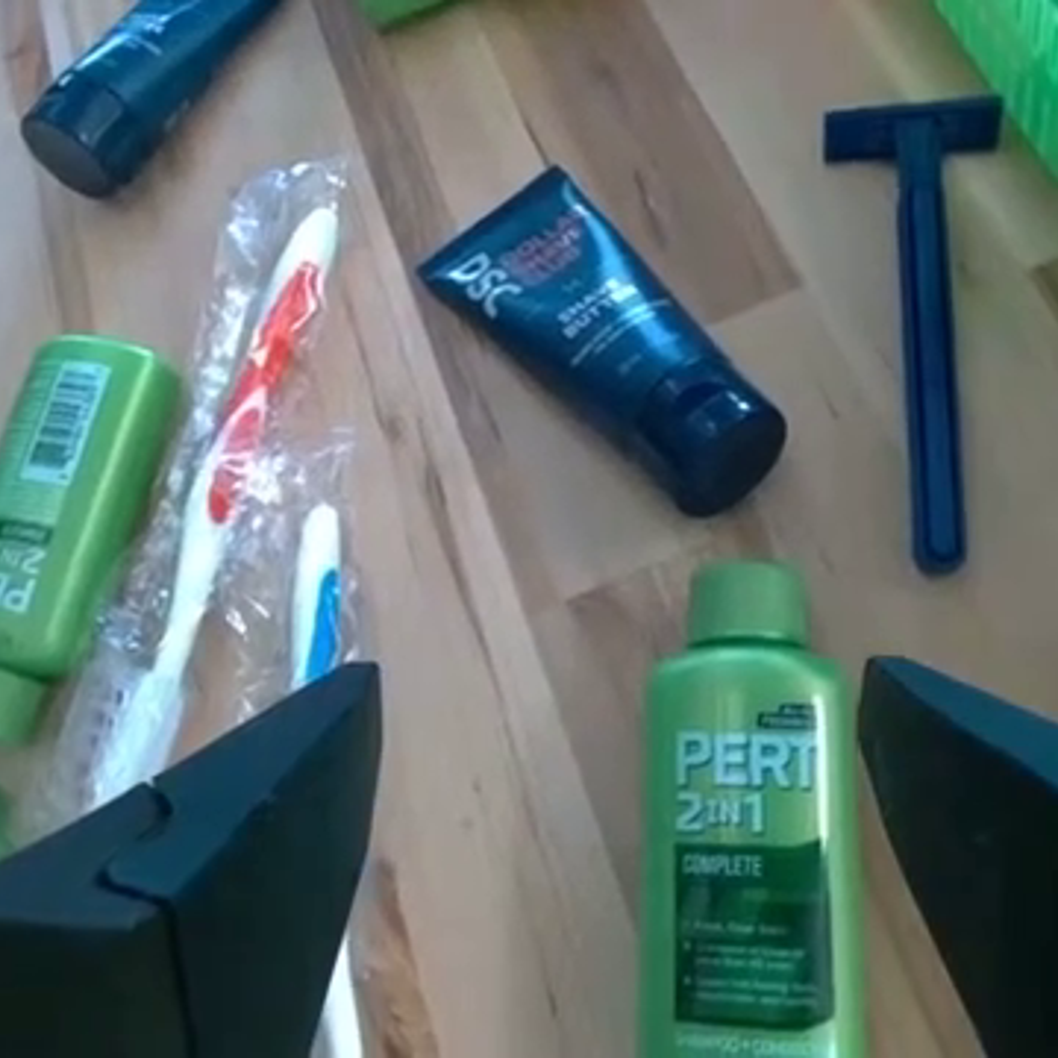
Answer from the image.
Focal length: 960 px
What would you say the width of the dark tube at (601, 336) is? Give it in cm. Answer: 3.2 centimeters
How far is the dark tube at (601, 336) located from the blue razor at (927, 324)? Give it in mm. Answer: 67 millimeters
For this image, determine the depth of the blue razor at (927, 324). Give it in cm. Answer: 19.7 centimeters
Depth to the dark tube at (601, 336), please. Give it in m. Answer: 0.199 meters
